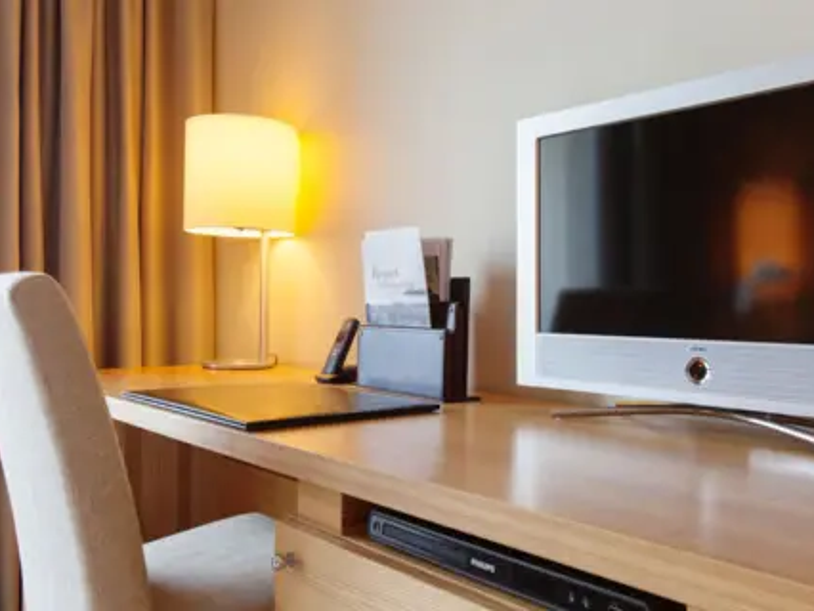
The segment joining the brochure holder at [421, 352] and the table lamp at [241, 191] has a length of 0.63 meters.
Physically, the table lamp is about 0.51 meters in length.
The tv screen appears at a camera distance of 1.28 meters.
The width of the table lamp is 0.23 meters.
